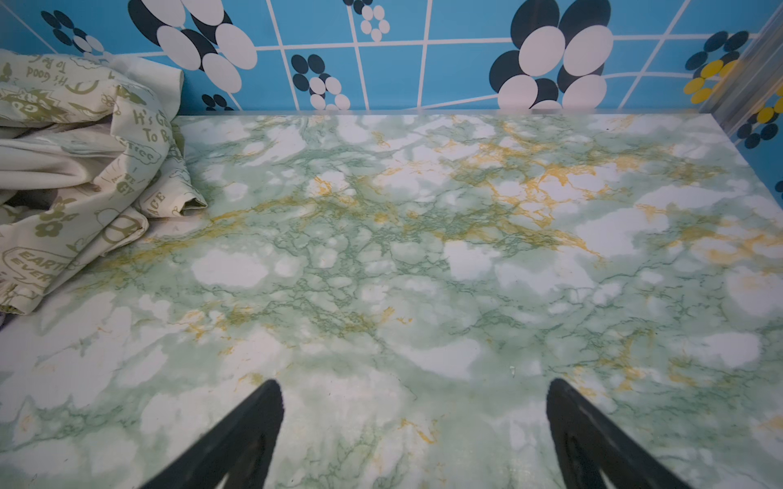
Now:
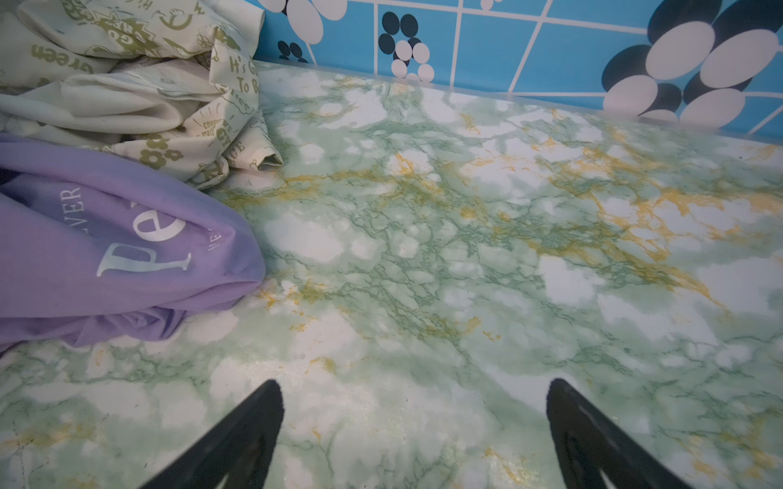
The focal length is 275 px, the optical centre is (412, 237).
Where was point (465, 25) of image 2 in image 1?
[363, 56]
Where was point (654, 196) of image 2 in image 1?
[539, 173]
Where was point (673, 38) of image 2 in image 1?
[533, 42]
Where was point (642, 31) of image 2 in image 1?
[508, 39]
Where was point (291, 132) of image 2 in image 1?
[216, 175]
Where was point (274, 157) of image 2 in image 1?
[195, 200]
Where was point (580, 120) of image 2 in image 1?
[476, 121]
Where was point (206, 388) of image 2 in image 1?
[137, 427]
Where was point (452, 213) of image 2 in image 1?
[366, 220]
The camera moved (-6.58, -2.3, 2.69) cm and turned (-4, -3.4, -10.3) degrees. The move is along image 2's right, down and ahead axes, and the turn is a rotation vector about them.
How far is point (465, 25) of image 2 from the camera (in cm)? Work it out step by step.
In image 1: (363, 56)
Lens distortion: small, but non-square pixels can throw off triangulation
Depth ≈ 34.1 cm
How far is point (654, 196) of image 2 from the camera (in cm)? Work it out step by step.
In image 1: (539, 173)
Lens distortion: small
With the camera's turn undone = (539, 173) rotated by (4, 3.4, 10.3) degrees = (573, 177)
Parallax in x = 573 - 654 = -81 px
Pixels from centre = 573 - 412 = 161 px
Depth = (focal length × move right - pixels from centre × move ahead) / parallax = (275 × (-6.58) - 161 × 2.69) / (-81) = (-1809.5 - 433.09) / (-81) = -2242.59 / (-81) = 27.7 cm
